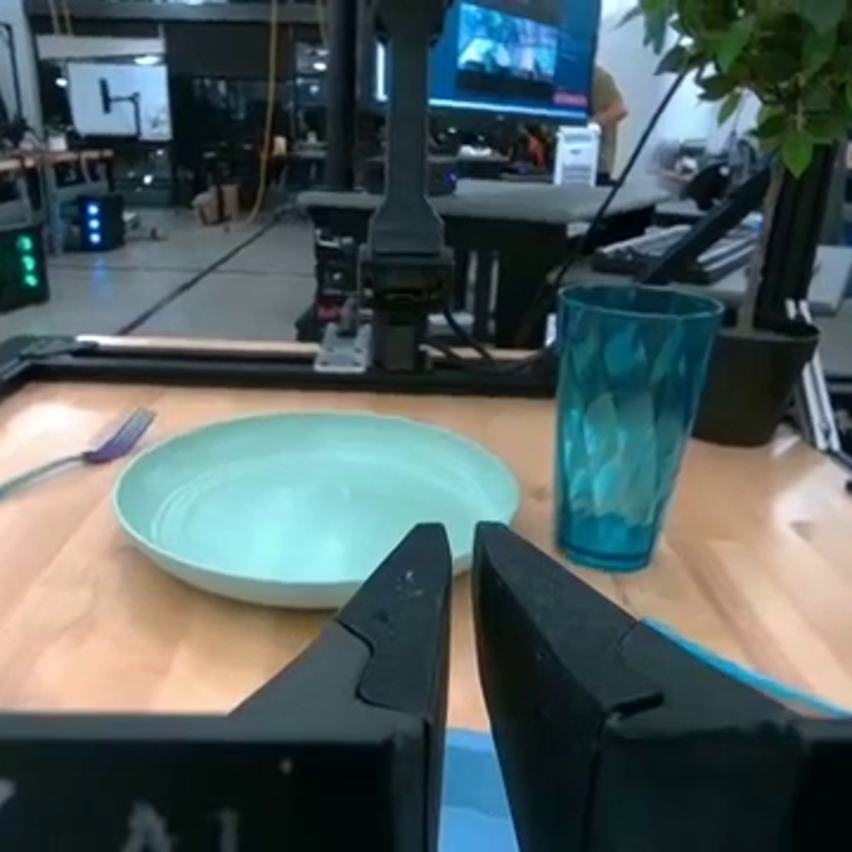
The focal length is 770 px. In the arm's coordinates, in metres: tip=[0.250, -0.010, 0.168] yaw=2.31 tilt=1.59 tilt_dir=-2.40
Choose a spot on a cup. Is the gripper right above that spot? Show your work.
Cup: at (637, 330)
Spot straight below the gripper: below the picture
Error right in the picture ≈ 0.118 m
Error up in the picture ≈ 0.290 m
Picture right, in the arm's axes = (cos(yaw), sin(yaw)) = (cos(2.31), sin(2.31)) = (-0.674, 0.739)
Picture up, in the arm's axes = (-sin(yaw), cos(yaw)) = (-0.739, -0.674)
Move = error right × picture right + error up × picture up = 0.118 × (-0.674, 0.739) + 0.290 × (-0.739, -0.674) = (-0.294, -0.108) m
Target = tip + move = (0.250, -0.010) + (-0.294, -0.108) = (-0.044, -0.118) m
Distance to move = √((-0.294)² + (-0.108)²) = 0.313 m
Lined up (within 0.02 m)? 0.313 ≥ 0.02, so no
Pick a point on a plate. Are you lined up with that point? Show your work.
Plate: at (268, 505)
Spot straight below the gripper: below the picture
Error right in the picture ≈ -0.084 m
Error up in the picture ≈ 0.367 m
Picture right, in the arm's axes = (cos(yaw), sin(yaw)) = (cos(2.31), sin(2.31)) = (-0.674, 0.739)
Picture up, in the arm's axes = (-sin(yaw), cos(yaw)) = (-0.739, -0.674)
Move = error right × picture right + error up × picture up = -0.084 × (-0.674, 0.739) + 0.367 × (-0.739, -0.674) = (-0.215, -0.309) m
Target = tip + move = (0.250, -0.010) + (-0.215, -0.309) = (0.035, -0.319) m
Distance to move = √((-0.215)² + (-0.309)²) = 0.376 m
Lined up (within 0.02 m)? 0.376 ≥ 0.02, so no
